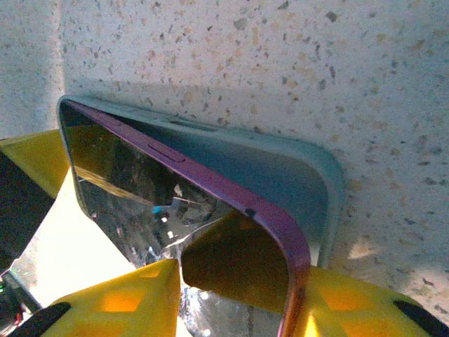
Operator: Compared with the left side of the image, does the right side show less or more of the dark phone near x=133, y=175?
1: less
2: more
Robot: 1
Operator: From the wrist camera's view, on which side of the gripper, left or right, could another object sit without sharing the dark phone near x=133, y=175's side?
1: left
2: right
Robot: 2
